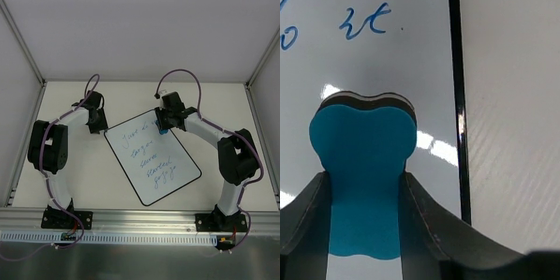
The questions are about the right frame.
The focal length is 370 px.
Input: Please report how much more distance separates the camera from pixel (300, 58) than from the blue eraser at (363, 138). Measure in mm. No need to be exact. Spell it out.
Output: Sixty-six millimetres
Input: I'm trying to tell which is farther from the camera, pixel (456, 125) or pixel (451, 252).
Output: Pixel (456, 125)
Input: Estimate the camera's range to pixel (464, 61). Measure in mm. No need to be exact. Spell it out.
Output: Two hundred thirteen millimetres
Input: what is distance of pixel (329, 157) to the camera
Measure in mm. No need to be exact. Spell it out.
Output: One hundred thirty-eight millimetres
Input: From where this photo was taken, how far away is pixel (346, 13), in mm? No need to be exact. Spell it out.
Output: Two hundred one millimetres
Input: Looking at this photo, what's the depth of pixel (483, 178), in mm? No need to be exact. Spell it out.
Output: Two hundred twenty-six millimetres
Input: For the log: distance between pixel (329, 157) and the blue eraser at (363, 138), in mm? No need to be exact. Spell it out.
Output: Sixteen millimetres
